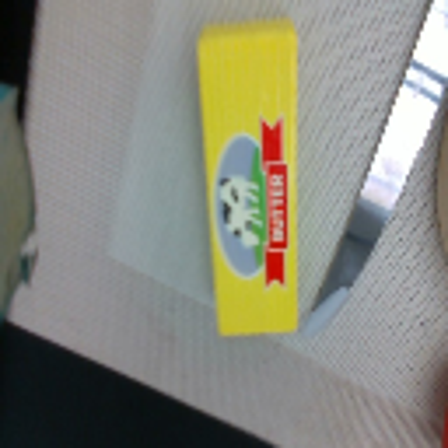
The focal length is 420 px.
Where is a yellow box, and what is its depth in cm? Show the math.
Location: (246, 71)
Edges: (208, 178), (295, 178)
Size in the image = 295 − 208 = 87 px
Actual size ≈ 3.5 cm
Distance = focal length × actual size ÷ size in the image = 420 × 3.5 ÷ 87 = 16.9 cm
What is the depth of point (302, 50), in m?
0.176
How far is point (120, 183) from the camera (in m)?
0.183
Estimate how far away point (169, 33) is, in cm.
16.8
